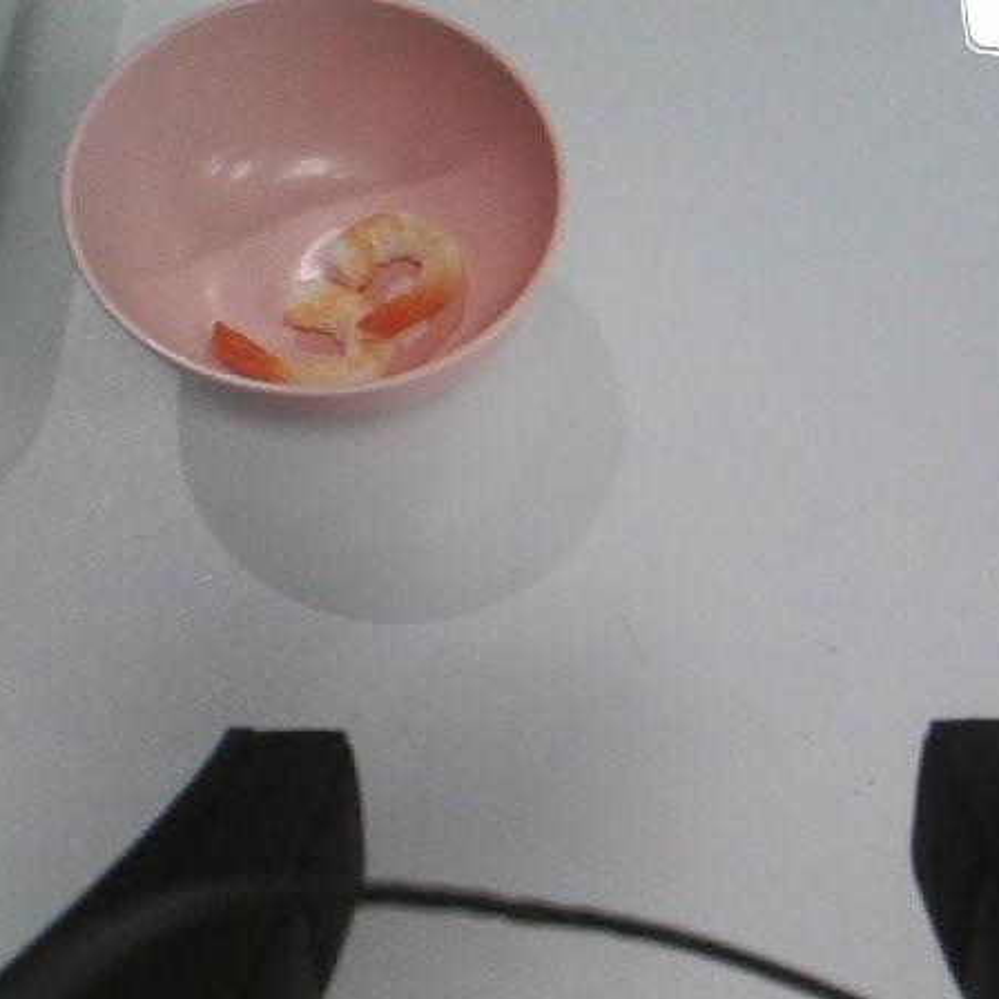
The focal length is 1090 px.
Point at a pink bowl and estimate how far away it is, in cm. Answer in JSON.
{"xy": [277, 121], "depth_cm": 34.4}
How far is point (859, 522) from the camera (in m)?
0.348
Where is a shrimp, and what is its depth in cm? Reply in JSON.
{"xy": [386, 235], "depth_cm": 35.1}
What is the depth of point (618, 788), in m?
0.309
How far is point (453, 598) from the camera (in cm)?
32.5
